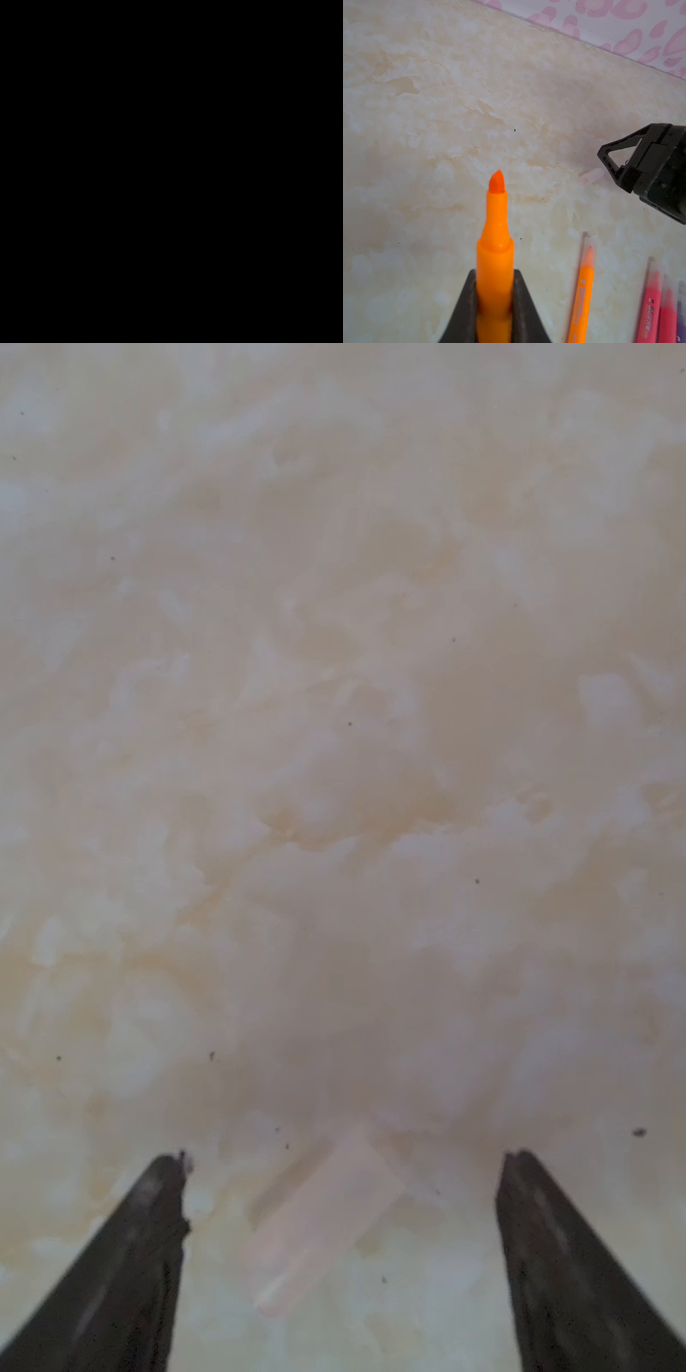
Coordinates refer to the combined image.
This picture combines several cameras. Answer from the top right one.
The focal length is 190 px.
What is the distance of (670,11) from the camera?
44.8 centimetres

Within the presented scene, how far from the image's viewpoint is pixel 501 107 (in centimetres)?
29.4

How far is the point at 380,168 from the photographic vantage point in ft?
0.650

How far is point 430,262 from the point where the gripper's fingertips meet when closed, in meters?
0.126

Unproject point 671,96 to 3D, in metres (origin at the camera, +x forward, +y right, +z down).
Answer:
(0.504, 0.371, -0.167)

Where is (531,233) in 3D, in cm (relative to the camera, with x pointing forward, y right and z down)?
(24.3, 1.9, 7.2)

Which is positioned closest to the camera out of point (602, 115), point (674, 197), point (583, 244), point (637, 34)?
point (674, 197)

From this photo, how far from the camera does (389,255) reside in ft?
0.576

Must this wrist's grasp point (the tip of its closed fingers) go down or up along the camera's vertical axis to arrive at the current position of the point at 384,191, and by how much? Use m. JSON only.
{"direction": "up", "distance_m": 0.030}

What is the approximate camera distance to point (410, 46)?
0.882 feet

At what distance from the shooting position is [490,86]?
0.302 meters

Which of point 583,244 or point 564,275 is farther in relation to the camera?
point 583,244

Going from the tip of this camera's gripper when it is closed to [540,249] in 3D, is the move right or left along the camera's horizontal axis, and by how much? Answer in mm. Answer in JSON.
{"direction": "right", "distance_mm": 41}

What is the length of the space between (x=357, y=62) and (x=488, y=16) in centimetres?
24.7

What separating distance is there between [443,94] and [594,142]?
25.5 cm

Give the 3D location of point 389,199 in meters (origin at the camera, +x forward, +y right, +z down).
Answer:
(0.192, -0.134, 0.028)

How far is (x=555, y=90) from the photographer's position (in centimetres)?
35.4

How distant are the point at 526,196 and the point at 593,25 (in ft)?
1.391

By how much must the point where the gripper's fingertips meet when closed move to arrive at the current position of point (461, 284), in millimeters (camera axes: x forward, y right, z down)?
(99, -43, 58)

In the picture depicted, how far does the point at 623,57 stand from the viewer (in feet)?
1.713

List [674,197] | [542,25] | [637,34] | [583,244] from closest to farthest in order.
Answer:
[674,197] < [583,244] < [542,25] < [637,34]

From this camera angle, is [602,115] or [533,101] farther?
[602,115]

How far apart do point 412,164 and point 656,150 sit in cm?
24.9

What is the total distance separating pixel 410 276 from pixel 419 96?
20.4 centimetres

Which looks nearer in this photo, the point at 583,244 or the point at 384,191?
the point at 384,191

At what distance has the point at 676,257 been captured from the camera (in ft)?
1.064

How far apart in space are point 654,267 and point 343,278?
383 mm
